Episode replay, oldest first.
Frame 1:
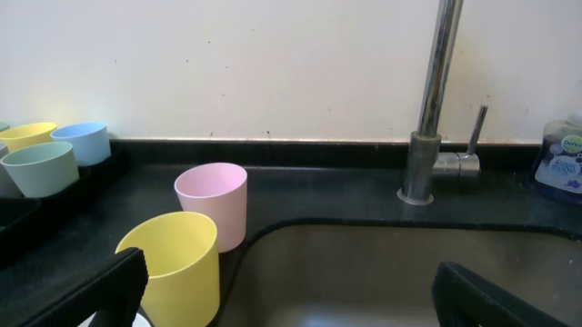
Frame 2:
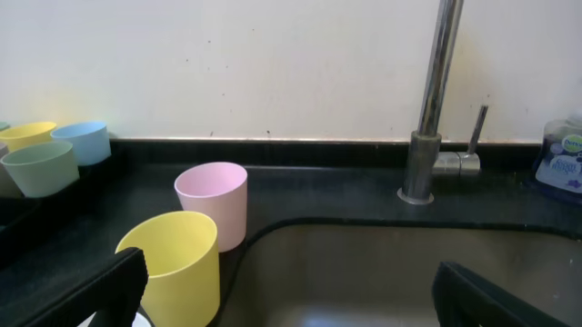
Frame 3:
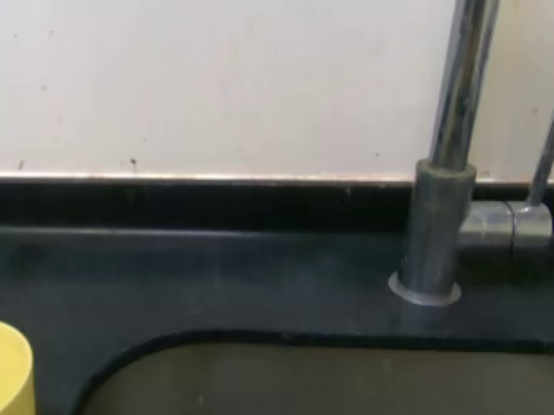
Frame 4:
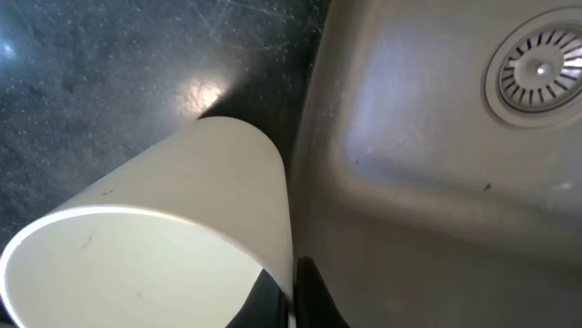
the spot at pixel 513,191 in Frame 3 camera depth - 20 inches
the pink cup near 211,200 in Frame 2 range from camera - 12 inches
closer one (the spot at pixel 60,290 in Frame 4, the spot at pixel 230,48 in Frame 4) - the spot at pixel 60,290 in Frame 4
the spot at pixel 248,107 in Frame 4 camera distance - 5 inches
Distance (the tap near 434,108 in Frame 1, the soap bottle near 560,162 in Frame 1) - 9 inches
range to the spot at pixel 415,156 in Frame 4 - 6 inches
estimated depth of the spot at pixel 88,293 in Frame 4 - 4 inches
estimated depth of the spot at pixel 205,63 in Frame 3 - 18 inches
